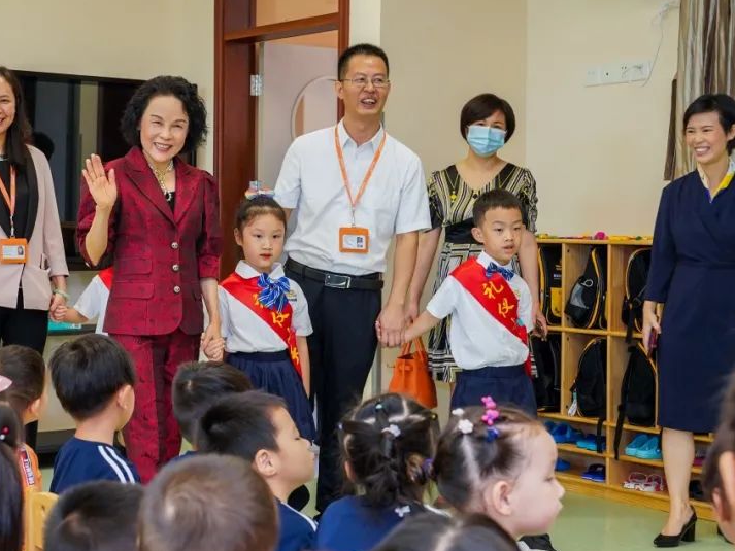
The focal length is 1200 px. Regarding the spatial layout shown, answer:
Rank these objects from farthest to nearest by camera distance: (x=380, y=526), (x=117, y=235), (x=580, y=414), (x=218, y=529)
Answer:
1. (x=580, y=414)
2. (x=117, y=235)
3. (x=380, y=526)
4. (x=218, y=529)

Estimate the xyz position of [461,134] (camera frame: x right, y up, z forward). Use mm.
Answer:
(403, 608, 5215)

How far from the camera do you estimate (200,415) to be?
2.61 m

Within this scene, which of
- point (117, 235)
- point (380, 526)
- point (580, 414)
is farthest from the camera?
point (580, 414)

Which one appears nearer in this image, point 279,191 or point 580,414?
point 279,191

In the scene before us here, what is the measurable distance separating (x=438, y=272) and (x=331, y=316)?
898 millimetres

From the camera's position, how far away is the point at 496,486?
85.0 inches

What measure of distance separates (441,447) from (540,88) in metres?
3.83

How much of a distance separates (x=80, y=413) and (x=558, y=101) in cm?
350

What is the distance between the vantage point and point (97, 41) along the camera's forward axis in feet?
20.7

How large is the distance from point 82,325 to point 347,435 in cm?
417

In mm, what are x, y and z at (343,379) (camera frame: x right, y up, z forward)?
(-83, -365, 4203)

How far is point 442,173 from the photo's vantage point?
15.8ft

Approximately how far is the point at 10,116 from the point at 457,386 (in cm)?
173

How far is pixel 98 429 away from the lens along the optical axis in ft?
9.04

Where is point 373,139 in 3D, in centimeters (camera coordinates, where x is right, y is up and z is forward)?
(2, 49, 432)

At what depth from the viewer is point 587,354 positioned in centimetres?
515

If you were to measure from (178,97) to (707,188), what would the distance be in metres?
1.89

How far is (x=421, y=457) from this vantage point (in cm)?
231

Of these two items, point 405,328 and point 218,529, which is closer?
point 218,529

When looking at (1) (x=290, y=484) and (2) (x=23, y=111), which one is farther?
(2) (x=23, y=111)

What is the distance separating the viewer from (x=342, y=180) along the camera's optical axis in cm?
425

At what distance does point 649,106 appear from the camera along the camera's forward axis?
5271 mm
